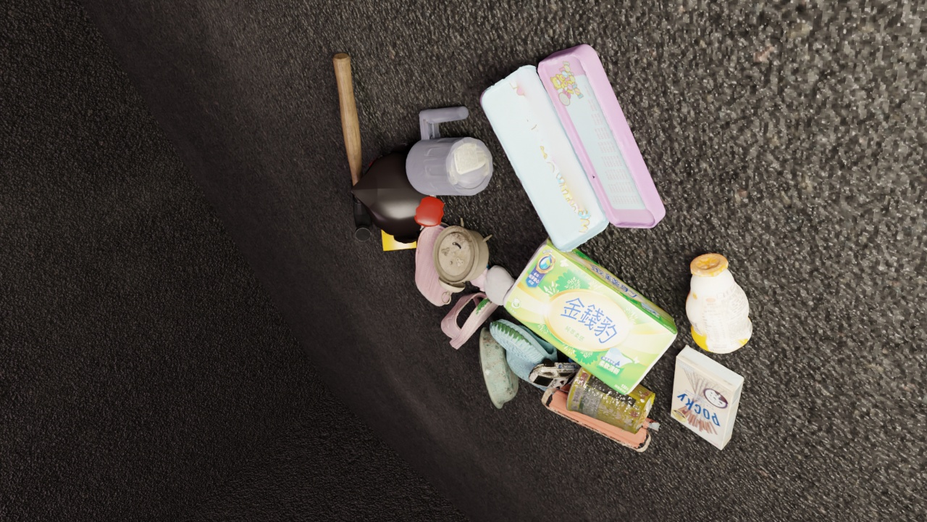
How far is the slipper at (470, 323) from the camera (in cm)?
125.6
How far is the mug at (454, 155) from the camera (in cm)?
93.2
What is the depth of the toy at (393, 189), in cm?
109.5
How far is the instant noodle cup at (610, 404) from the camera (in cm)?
100.6
